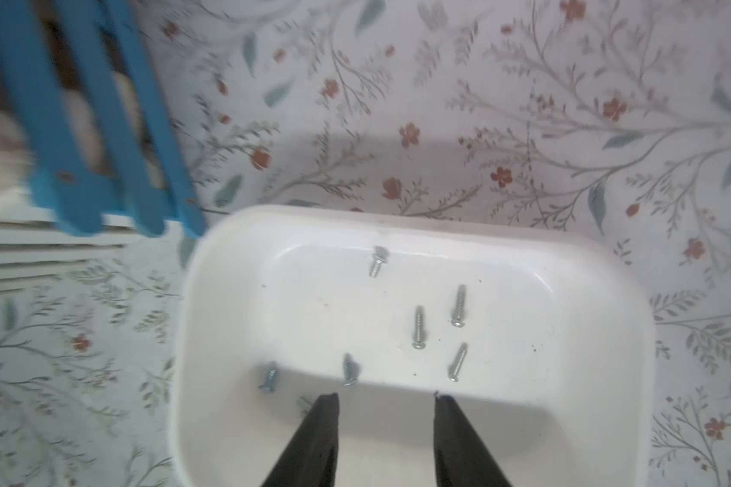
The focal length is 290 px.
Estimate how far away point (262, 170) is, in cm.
22.8
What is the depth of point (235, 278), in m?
0.190
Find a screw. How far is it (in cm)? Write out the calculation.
Position in the image: (455, 368)
Opposite edges: (451, 379), (463, 342)
Size in pixels = sqrt((463 - 451)^2 + (379 - 342)^2) = 39 px
Real size ≈ 2.7 cm
Depth = focal length * real size / size in pixels = 290 * 2.7 / 39 = 20.1 cm
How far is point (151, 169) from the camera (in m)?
0.208
